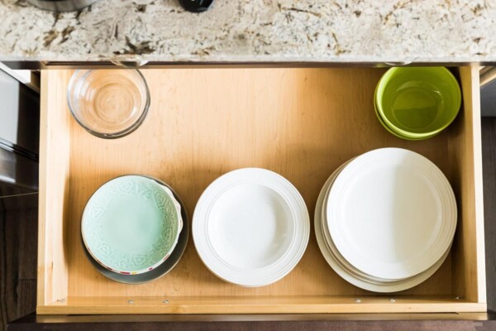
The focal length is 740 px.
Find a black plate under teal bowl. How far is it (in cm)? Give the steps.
Pixel: (161, 266)
Opposite edges: (115, 280), (188, 221)
Size in the image = sqrt((188 - 115)**2 + (280 - 221)**2) = 94 px
True size ~ 17.7 cm
Depth = focal length * true size / size in the image = 740 * 17.7 / 94 = 139.3 cm
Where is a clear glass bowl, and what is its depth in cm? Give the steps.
Pixel: (108, 101)
Opposite edges: (67, 96), (149, 105)
Size in the image = sqrt((149 - 67)**2 + (105 - 96)**2) = 82 px
True size ~ 15.8 cm
Depth = focal length * true size / size in the image = 740 * 15.8 / 82 = 142.6 cm
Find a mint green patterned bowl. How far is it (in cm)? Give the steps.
Pixel: (131, 224)
Opposite edges: (88, 251), (174, 198)
Size in the image = sqrt((174 - 88)**2 + (251 - 198)**2) = 101 px
True size ~ 18.6 cm
Depth = focal length * true size / size in the image = 740 * 18.6 / 101 = 136.3 cm
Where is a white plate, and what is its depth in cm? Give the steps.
Pixel: (354, 278)
Opposite edges: (314, 227), (412, 286)
Size in the image = sqrt((412 - 314)**2 + (286 - 227)**2) = 114 px
True size ~ 21.2 cm
Depth = focal length * true size / size in the image = 740 * 21.2 / 114 = 137.6 cm
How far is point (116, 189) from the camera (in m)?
1.38
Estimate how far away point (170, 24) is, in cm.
90.2
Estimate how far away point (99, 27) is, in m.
0.90
